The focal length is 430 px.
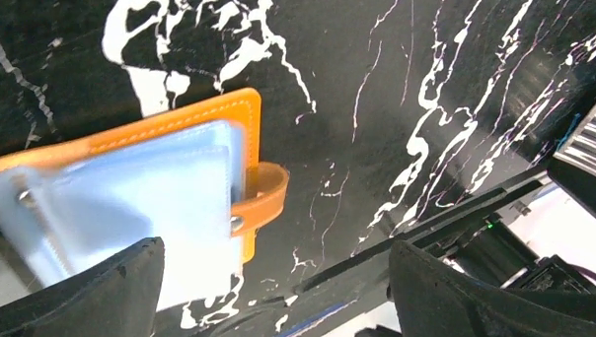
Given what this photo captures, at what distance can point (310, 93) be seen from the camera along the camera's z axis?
17.0 centimetres

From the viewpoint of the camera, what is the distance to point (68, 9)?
0.332ft

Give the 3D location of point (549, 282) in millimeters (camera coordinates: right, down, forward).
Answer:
(221, 100, 375)

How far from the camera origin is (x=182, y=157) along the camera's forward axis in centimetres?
13.8

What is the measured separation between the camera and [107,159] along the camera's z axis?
0.413ft

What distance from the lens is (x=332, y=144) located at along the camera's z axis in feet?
0.664

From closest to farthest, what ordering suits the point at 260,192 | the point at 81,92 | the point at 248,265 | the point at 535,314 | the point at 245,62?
1. the point at 535,314
2. the point at 81,92
3. the point at 245,62
4. the point at 260,192
5. the point at 248,265

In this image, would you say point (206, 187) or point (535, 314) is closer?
point (535, 314)

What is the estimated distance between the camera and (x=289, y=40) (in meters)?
0.146

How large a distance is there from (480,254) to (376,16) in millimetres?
323

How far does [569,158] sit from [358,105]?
0.287 meters

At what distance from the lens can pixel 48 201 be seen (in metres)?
0.121

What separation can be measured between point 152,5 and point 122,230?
0.073 m

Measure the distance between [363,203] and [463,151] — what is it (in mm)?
86

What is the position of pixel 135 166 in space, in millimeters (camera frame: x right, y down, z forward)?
(-50, -1, 131)

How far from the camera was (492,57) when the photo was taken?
232 mm

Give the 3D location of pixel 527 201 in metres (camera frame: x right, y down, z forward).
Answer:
(0.253, 0.037, 0.477)

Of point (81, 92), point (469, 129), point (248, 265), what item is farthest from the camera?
point (469, 129)

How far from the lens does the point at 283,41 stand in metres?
0.145

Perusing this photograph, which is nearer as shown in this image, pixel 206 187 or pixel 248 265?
pixel 206 187

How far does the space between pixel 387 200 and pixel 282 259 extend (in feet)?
0.263

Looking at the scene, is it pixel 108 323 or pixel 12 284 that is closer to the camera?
pixel 108 323

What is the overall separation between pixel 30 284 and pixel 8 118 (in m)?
0.063
